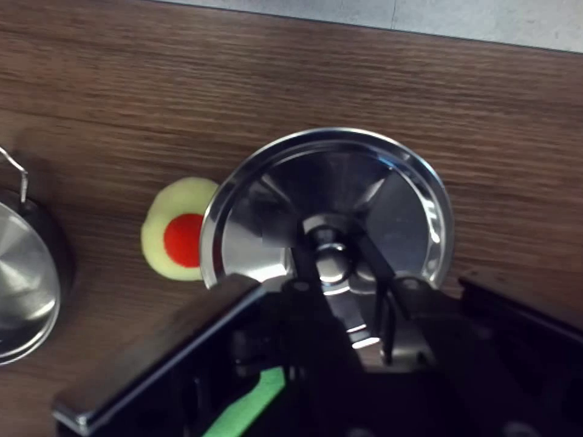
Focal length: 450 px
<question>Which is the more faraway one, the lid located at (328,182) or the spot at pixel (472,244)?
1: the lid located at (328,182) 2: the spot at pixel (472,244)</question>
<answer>2</answer>
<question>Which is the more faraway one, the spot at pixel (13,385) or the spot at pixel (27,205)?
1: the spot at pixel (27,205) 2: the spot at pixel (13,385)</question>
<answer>2</answer>
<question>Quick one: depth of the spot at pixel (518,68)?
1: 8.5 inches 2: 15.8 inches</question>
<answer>1</answer>
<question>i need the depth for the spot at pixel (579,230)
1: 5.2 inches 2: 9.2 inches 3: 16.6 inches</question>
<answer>2</answer>
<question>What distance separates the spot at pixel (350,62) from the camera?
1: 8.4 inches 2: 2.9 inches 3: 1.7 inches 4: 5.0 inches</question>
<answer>1</answer>
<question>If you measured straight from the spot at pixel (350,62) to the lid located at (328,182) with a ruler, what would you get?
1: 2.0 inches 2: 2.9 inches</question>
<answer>2</answer>
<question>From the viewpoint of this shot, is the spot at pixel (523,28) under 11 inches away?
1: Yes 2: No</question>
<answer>1</answer>
